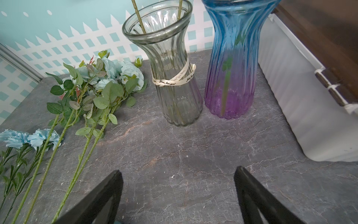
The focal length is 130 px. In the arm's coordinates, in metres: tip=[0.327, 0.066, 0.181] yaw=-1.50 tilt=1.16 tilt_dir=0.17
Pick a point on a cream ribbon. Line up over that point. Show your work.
Cream ribbon: at (174, 79)
Where the gripper would land: (197, 201)
Offset right in the picture ≈ -0.011 m
Offset up in the picture ≈ 0.148 m
Picture right, in the arm's axes = (cos(yaw), sin(yaw)) = (cos(-1.50), sin(-1.50)) = (0.071, -0.997)
Picture up, in the arm's axes = (-sin(yaw), cos(yaw)) = (0.997, 0.071)
Move = offset right · picture right + offset up · picture up = -0.011 · (0.071, -0.997) + 0.148 · (0.997, 0.071) = (0.147, 0.021) m
New position = tip + move = (0.327, 0.066) + (0.147, 0.021) = (0.474, 0.087) m
Length of the move = √(0.147² + 0.021²) = 0.148 m
Lined up before moving (within 0.02 m)? 0.148 ≥ 0.02, so no
